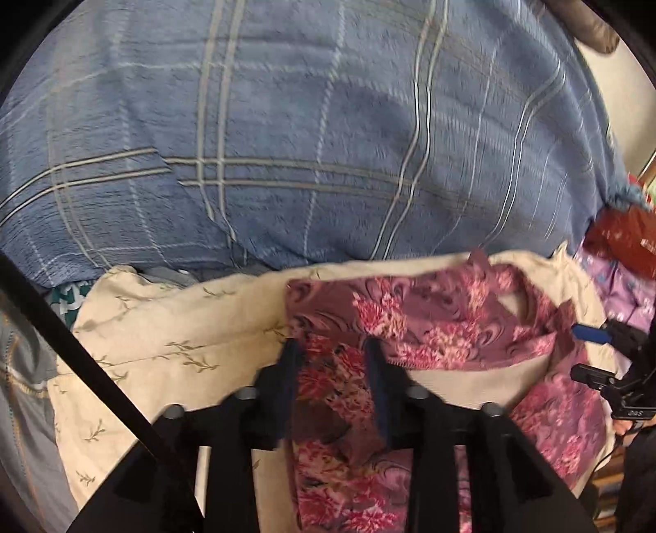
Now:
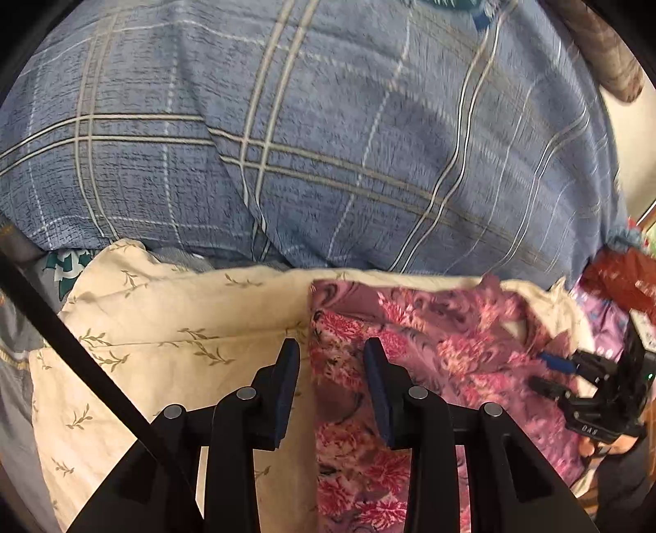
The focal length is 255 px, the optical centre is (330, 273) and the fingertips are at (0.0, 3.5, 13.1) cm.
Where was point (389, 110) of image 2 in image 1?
[336, 101]
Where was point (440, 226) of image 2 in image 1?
[415, 208]
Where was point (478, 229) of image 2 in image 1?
[458, 205]
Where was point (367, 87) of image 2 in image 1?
[307, 83]
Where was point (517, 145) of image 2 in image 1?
[489, 111]
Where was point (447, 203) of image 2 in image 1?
[418, 183]
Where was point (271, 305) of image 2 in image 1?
[246, 310]
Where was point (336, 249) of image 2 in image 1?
[312, 245]
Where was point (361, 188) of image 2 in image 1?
[321, 184]
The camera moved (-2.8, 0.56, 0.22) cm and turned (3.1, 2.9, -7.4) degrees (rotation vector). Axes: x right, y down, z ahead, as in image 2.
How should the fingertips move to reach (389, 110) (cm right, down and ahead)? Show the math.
In image 1: (336, 101)
Lens distortion: too large to triangulate
Estimated depth ≈ 13.7 cm
Right of the camera ≈ 3.8 cm
Down from the camera ≈ -10.5 cm
From the fingertips = (right, down, depth) - fingertips = (3.8, -10.5, 13.7) - (0.0, 3.5, 13.1) = (3.8, -14.0, 0.6) cm
Between the fingers? no
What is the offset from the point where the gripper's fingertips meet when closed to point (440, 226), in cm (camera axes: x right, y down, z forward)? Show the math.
In image 1: (415, 208)
Lens distortion: too large to triangulate
Estimated depth ≈ 19.6 cm
Right of the camera ≈ 9.1 cm
Down from the camera ≈ -3.9 cm
From the fingertips = (right, down, depth) - fingertips = (9.1, -3.9, 19.6) - (0.0, 3.5, 13.1) = (9.1, -7.4, 6.5) cm
Between the fingers? no
